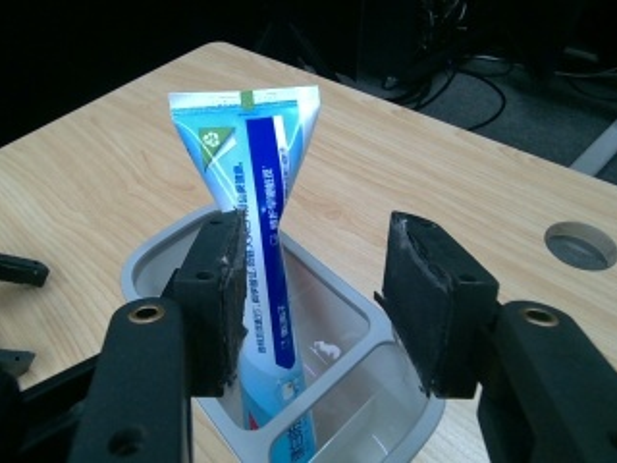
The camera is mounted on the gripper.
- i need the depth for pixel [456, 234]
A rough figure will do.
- approximately 35 cm
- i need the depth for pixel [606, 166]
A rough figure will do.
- approximately 134 cm
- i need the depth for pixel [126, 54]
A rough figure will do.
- approximately 86 cm
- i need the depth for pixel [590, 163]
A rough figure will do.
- approximately 130 cm
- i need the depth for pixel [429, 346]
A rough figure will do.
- approximately 8 cm
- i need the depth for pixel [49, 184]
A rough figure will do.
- approximately 42 cm
